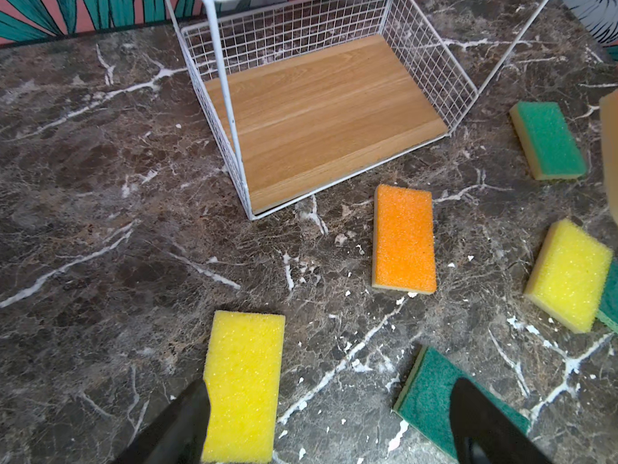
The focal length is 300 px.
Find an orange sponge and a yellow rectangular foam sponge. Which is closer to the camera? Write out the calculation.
Orange sponge: pixel (403, 241), depth: about 34.9 cm
Yellow rectangular foam sponge: pixel (244, 352), depth: about 28.6 cm
Depths: 28.6 < 34.9
Closer: yellow rectangular foam sponge
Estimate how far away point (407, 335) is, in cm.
33.2
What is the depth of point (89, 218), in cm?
33.2
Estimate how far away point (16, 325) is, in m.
0.287
